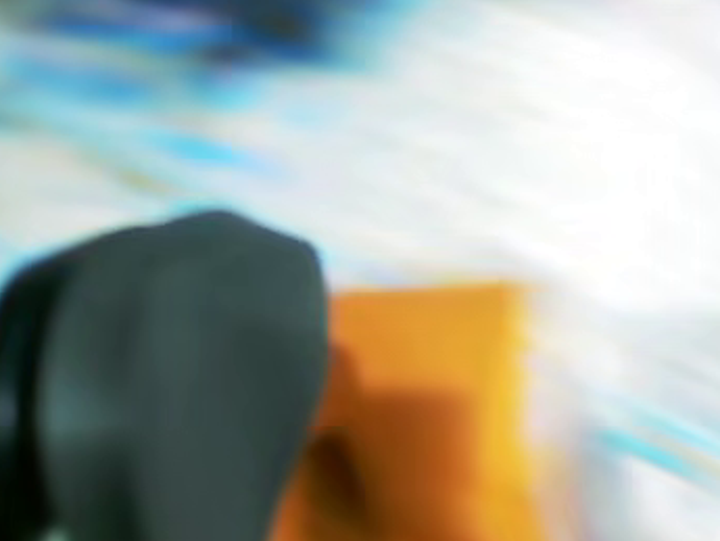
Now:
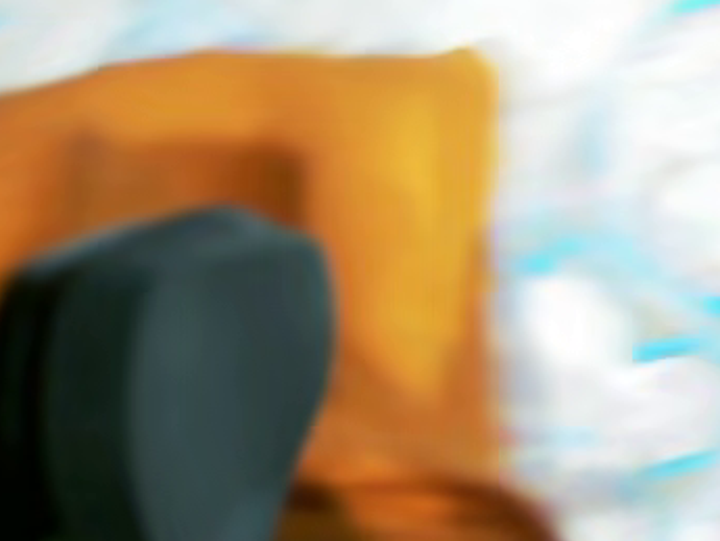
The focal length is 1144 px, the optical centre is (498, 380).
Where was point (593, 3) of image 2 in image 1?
[690, 223]
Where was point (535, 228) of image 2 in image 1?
[649, 434]
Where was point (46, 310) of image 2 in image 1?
on the gripper
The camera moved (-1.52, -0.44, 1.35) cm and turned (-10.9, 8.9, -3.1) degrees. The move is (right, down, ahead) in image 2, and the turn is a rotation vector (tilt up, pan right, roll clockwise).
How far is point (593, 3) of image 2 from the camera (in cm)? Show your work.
In image 1: (690, 223)
Lens distortion: small
Without the rotation = (690, 223) rotated by (10.9, -8.9, 3.1) degrees = (529, 3)
Parallax in x = 529 - 593 = -64 px
Pixels from centre = 529 - 498 = 31 px
Depth = (focal length * move right - pixels from centre * move ahead) / parallax = (1144 * (-1.52) - 31 * 1.35) / (-64) = (-1738.88 - 41.85) / (-64) = -1780.73 / (-64) = 27.8 cm
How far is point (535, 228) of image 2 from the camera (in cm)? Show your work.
In image 1: (649, 434)
Lens distortion: small
Without the rotation = (649, 434) rotated by (10.9, -8.9, 3.1) degrees = (473, 219)
Parallax in x = 473 - 535 = -62 px
Pixels from centre = 473 - 498 = -25 px
Depth = (focal length * move right - pixels from centre * move ahead) / parallax = (1144 * (-1.52) - (-25) * 1.35) / (-62) = (-1738.88 - (-33.75)) / (-62) = -1705.13 / (-62) = 27.5 cm
